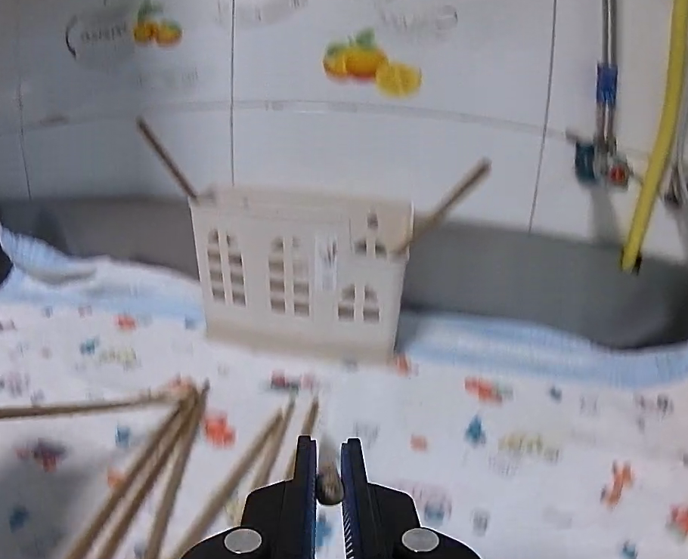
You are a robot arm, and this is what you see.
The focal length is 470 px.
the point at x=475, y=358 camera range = 443 millimeters
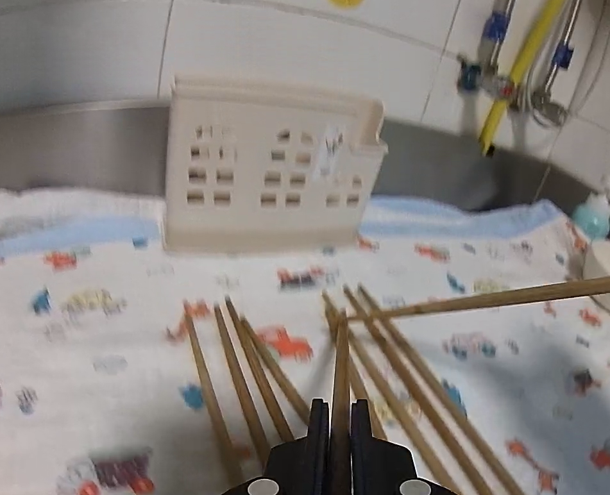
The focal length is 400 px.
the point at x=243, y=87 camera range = 330 millimeters
